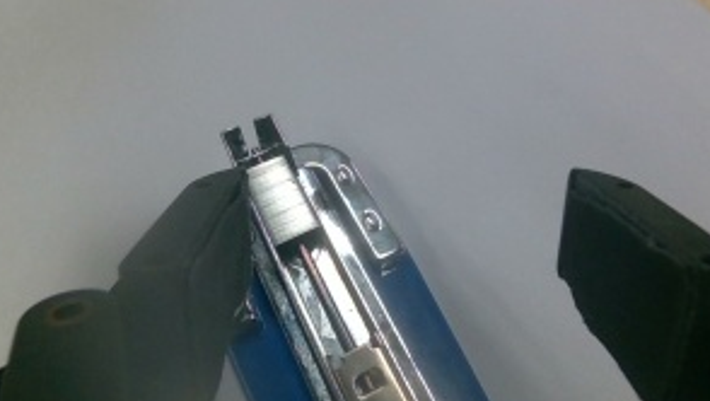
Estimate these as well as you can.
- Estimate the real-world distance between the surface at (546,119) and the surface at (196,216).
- approx. 142 millimetres
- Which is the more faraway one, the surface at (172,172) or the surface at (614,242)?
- the surface at (172,172)
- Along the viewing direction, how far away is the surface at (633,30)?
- approx. 205 millimetres
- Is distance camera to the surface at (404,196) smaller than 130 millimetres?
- no
